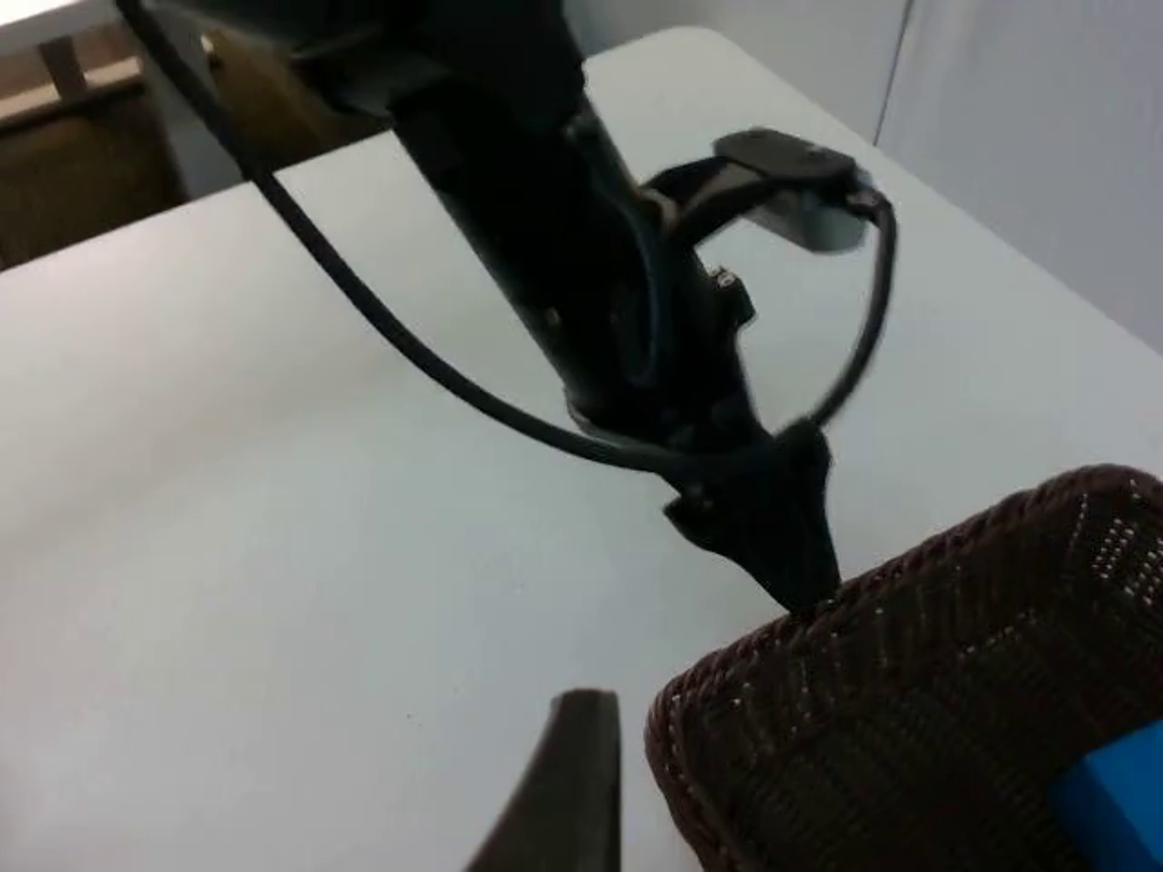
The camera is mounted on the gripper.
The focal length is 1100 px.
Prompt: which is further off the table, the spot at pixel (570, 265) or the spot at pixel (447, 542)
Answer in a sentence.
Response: The spot at pixel (570, 265) is higher.

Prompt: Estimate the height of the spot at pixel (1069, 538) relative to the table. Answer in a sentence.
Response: It's 4.4cm up.

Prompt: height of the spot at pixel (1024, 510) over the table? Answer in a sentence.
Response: It's 7.2cm up.

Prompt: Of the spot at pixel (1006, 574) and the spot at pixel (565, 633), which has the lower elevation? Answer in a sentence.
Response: It's the spot at pixel (565, 633).

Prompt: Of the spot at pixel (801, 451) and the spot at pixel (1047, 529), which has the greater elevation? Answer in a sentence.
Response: The spot at pixel (801, 451) is higher.

